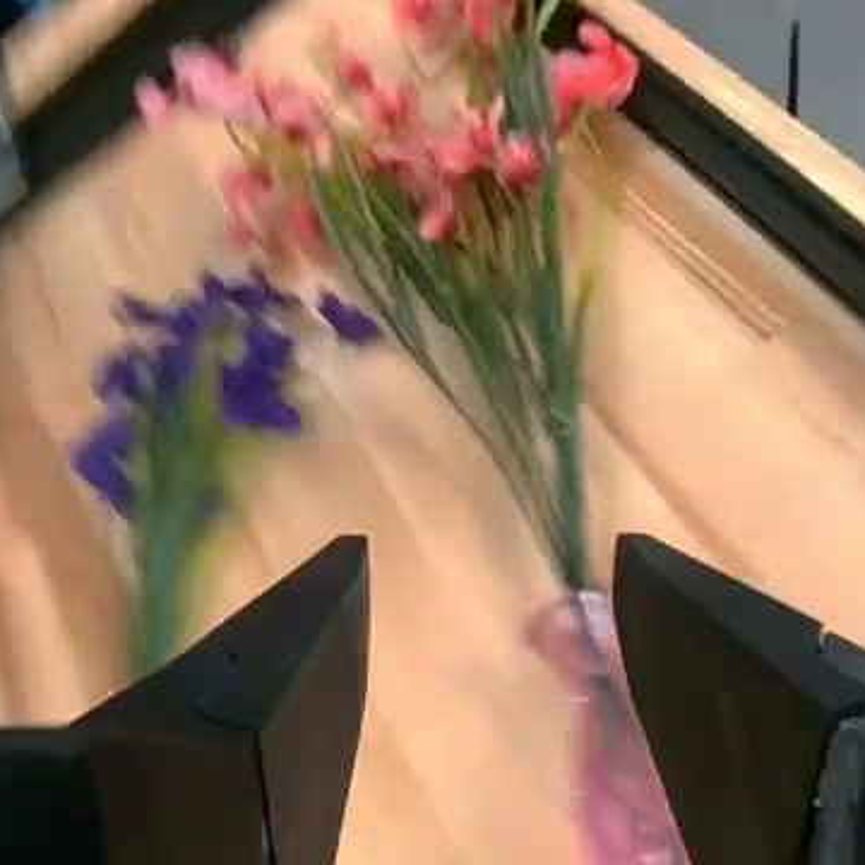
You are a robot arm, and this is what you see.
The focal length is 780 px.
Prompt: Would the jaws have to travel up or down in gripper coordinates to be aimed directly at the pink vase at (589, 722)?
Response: Down

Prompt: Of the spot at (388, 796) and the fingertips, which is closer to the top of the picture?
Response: The fingertips

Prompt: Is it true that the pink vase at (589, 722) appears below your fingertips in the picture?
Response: Yes

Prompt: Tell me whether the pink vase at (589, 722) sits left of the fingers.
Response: No

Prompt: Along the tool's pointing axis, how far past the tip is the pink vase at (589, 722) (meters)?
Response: Approximately 0.123 m

